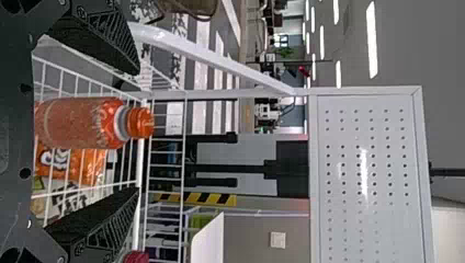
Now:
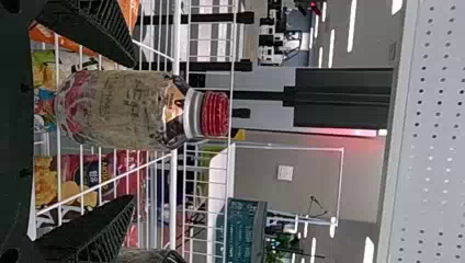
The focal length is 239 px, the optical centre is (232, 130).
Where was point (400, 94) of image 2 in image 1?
[314, 213]
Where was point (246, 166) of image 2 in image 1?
[238, 232]
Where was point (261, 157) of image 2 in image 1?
[253, 223]
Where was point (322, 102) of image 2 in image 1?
[301, 174]
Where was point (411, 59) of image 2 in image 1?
[319, 185]
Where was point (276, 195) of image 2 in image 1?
out of view
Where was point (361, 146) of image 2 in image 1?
hidden
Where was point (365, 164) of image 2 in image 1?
hidden
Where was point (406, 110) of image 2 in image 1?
[320, 226]
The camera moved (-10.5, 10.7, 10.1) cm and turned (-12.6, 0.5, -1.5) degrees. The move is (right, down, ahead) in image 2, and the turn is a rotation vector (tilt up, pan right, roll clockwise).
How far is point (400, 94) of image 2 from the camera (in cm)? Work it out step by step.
In image 1: (314, 213)
Lens distortion: small
With the camera's turn undone = (314, 213) rotated by (12.6, -0.5, 1.5) degrees = (306, 159)
Parallax in x = 306 − 400 = -94 px
Pixels from centre = 306 − 232 = 74 px
Depth = (focal length × move right − pixels from centre × move ahead) / parallax = (239 × (-10.5) − 74 × 10.1) / (-94) = (-2509.5 − 747.4) / (-94) = -3256.9 / (-94) = 34.6 cm
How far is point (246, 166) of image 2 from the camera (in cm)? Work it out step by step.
In image 1: (238, 232)
Lens distortion: small
With the camera's turn undone = (238, 232) rotated by (12.6, -0.5, 1.5) degrees = (234, 174)
Parallax in x = 234 − 246 = -12 px
Pixels from centre = 234 − 232 = 2 px
Depth = (focal length × move right − pixels from centre × move ahead) / parallax = (239 × (-10.5) − 2 × 10.1) / (-12) = (-2509.5 − 20.2) / (-12) = -2529.7 / (-12) = 210.8 cm
